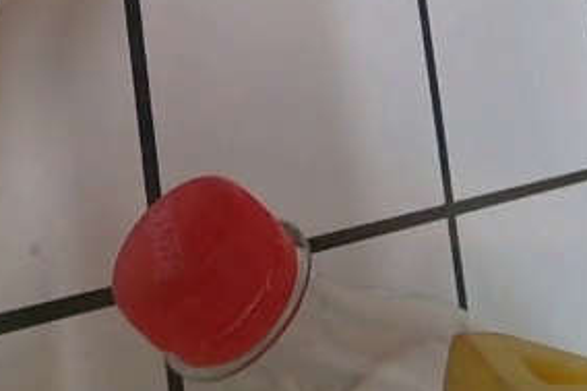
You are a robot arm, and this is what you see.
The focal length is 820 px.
1. If someone wrongly assumed the red-capped bottle near (x=333, y=369) and the red cap near (x=205, y=278) were equally far from the camera, would they overestimate or underestimate how big the red-capped bottle near (x=333, y=369) is compared with the red cap near (x=205, y=278)?
a. overestimate
b. underestimate
b
2. If the red-capped bottle near (x=333, y=369) were moved to exactly where the red cap near (x=205, y=278) is, would it look bigger in the photo?
a. yes
b. no
a
3. If the arm picks up objects in order from the right of the image to the left, which does it grab first, the red-capped bottle near (x=333, y=369) or the red cap near (x=205, y=278)?
a. the red cap
b. the red-capped bottle
b
4. In an unmirrored copy of the camera image, which side of the red-capped bottle near (x=333, y=369) would the red cap near (x=205, y=278) appear on: right or left?
a. right
b. left
b
